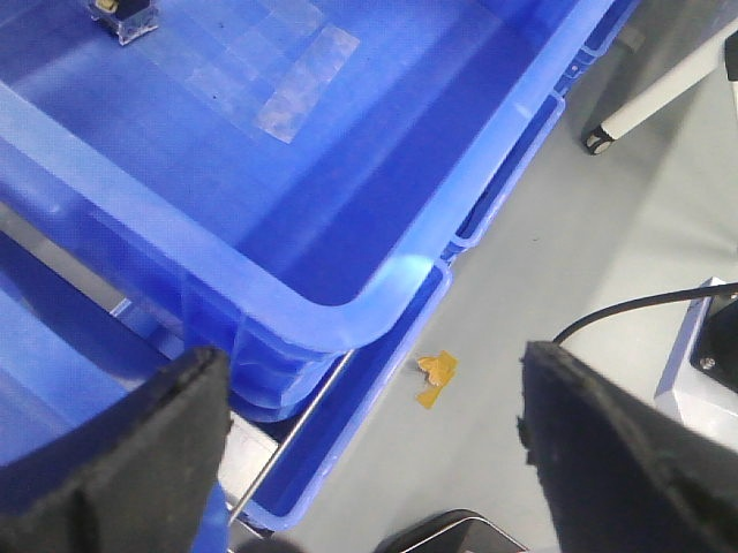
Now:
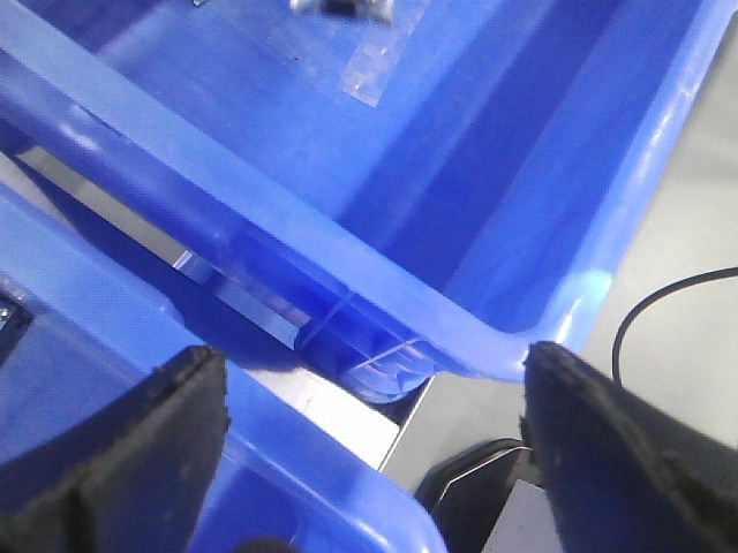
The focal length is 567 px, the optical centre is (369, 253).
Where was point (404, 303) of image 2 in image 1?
[223, 274]
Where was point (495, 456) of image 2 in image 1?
[445, 527]
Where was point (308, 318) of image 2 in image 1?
[180, 323]
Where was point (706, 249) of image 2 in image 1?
[661, 320]
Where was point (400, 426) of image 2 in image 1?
[281, 445]
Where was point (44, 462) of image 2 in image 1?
on the gripper
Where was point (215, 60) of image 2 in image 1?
[134, 93]
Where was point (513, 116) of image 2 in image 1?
[422, 159]
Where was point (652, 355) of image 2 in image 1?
hidden
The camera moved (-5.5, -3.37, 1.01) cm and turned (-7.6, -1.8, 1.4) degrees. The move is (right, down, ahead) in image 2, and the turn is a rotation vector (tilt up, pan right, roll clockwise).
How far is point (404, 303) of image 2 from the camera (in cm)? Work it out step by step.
Match in image 1: (223, 274)
Lens distortion: small
Corrected for the turn = (223, 274) rotated by (7.6, 1.8, -1.4) degrees = (241, 202)
Parallax in x = 241 - 404 = -163 px
Pixels from centre = 241 - 369 = -128 px
Depth = (focal length * move right - pixels from centre * move ahead) / parallax = (567 * (-5.5) - (-128) * 1.01) / (-163) = (-3118.5 - (-129.28)) / (-163) = -2989.22 / (-163) = 18.3 cm
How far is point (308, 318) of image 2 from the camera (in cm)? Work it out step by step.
Match in image 1: (180, 323)
Lens distortion: small
Corrected for the turn = (180, 323) rotated by (7.6, 1.8, -1.4) degrees = (202, 251)
Parallax in x = 202 - 308 = -106 px
Pixels from centre = 202 - 369 = -167 px
Depth = (focal length * move right - pixels from centre * move ahead) / parallax = (567 * (-5.5) - (-167) * 1.01) / (-106) = (-3118.5 - (-168.67)) / (-106) = -2949.83 / (-106) = 27.8 cm
